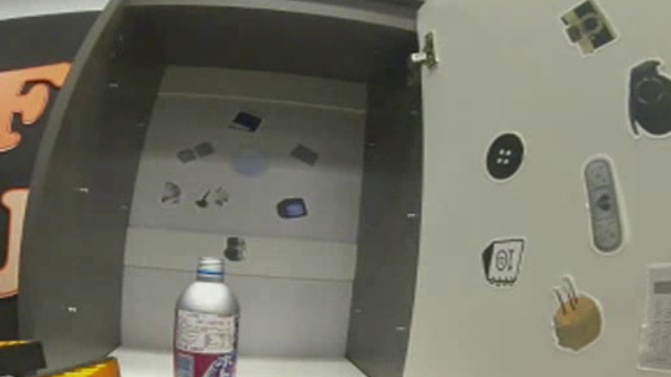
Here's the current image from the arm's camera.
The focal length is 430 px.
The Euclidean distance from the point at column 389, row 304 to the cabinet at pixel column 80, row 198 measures 0.35 metres.
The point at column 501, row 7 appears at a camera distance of 0.28 metres.
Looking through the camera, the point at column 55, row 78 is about 0.70 metres away.
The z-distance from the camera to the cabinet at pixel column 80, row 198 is 0.36 metres.
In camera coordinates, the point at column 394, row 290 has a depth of 0.42 metres.
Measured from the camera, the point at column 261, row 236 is 0.56 metres away.
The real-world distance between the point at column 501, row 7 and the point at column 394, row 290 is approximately 0.32 metres.
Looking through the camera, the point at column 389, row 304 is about 0.43 metres away.
